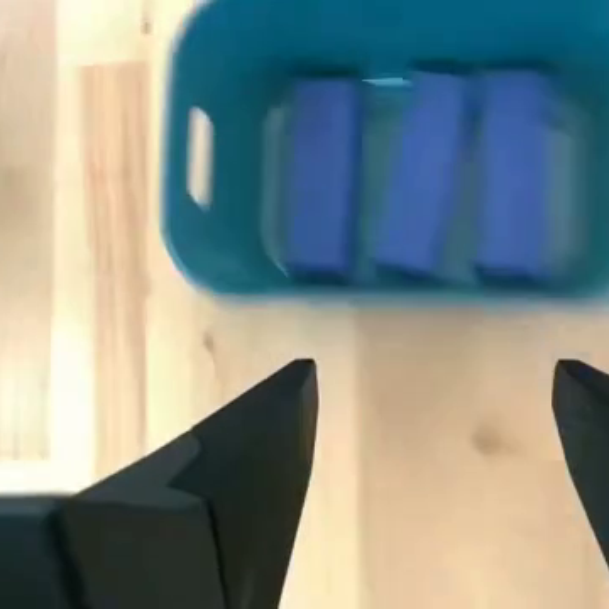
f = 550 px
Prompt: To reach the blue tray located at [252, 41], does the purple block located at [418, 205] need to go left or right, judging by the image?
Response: Left.

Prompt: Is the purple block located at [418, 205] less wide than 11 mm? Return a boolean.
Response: False

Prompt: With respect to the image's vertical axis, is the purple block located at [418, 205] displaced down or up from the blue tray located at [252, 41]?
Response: Down.

